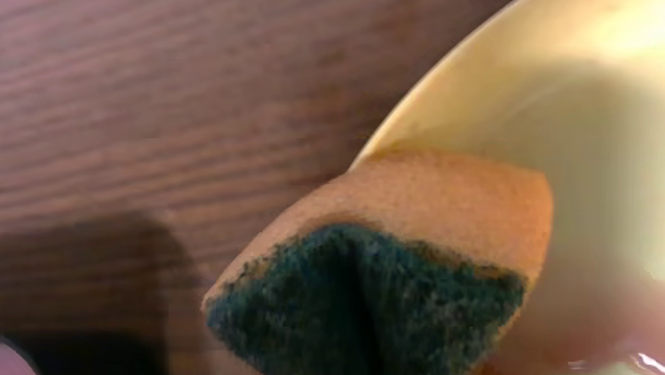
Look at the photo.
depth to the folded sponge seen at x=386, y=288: 7 cm
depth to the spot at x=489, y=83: 10 cm
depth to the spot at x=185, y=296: 14 cm
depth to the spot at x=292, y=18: 14 cm
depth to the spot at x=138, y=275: 15 cm
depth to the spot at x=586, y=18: 10 cm
